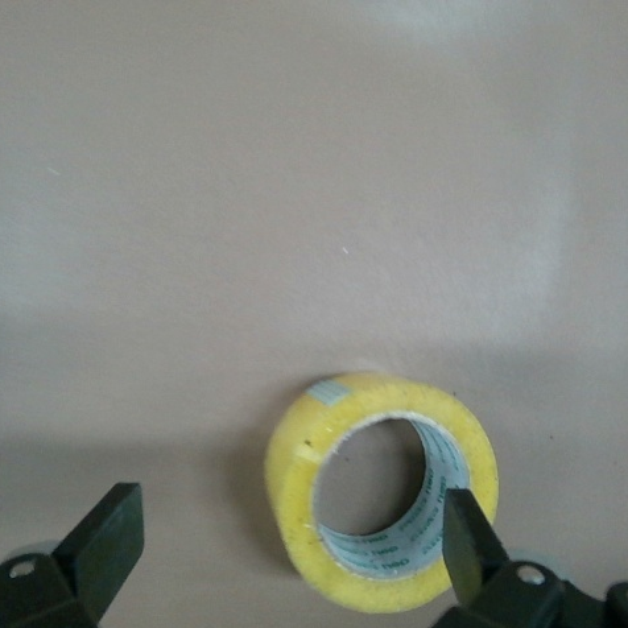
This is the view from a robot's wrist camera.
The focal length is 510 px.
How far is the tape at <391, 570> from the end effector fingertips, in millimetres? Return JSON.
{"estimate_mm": 106}

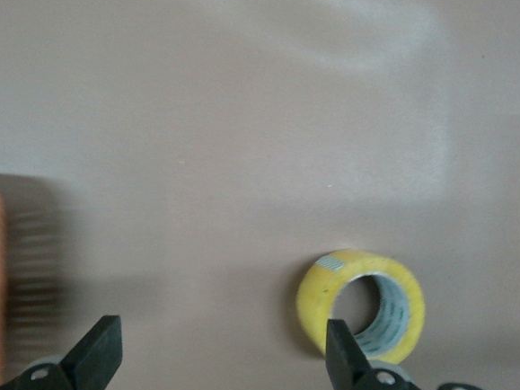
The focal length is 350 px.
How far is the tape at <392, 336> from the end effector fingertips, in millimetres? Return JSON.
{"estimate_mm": 233}

